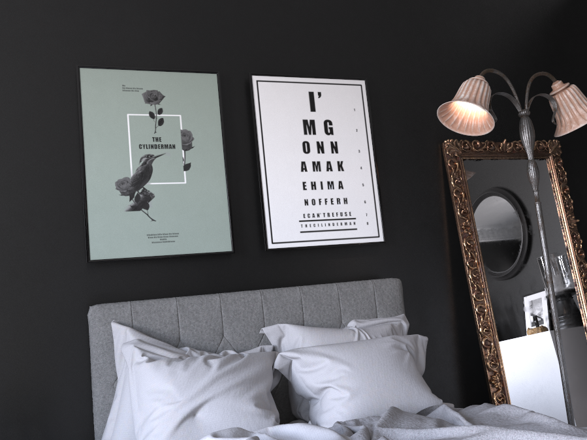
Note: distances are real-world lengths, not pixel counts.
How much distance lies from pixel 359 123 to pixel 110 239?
1.68 meters

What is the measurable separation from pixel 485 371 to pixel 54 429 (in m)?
2.49

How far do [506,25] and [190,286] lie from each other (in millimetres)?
3010

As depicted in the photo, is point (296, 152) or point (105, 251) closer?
point (105, 251)

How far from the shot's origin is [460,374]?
3683 millimetres

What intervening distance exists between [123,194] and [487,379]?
2.44m

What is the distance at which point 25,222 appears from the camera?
9.77 feet

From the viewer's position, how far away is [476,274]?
3.70 metres

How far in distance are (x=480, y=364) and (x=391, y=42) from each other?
7.29ft

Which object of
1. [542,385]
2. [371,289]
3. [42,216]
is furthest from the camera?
[542,385]

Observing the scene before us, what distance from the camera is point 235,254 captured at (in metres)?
3.32

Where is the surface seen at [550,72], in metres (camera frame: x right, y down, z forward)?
(1.93, -1.11, 4.37)

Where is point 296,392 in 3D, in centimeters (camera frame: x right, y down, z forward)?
(2, 84, 279)

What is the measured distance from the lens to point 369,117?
371 centimetres

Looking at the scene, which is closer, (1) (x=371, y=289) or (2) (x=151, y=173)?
(2) (x=151, y=173)

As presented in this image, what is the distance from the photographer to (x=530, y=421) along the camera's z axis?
2116mm

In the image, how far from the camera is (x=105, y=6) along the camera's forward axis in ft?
10.9

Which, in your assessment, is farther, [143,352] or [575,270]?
[575,270]

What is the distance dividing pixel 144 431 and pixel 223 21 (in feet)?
7.85

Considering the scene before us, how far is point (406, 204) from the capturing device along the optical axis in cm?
376

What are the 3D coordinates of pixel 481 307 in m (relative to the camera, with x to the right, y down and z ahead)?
(1.20, 0.56, 3.67)

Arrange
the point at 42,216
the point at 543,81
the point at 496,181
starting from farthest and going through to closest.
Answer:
the point at 543,81 → the point at 496,181 → the point at 42,216

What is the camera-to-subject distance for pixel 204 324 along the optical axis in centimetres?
303
